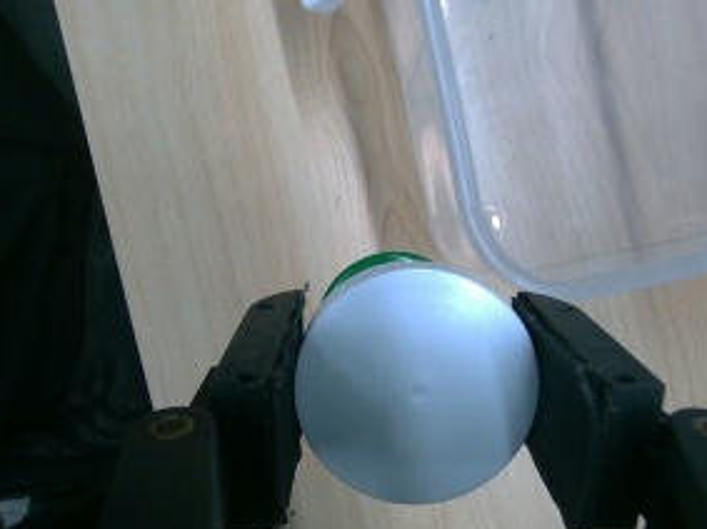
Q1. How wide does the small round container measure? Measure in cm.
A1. 3.9 centimeters.

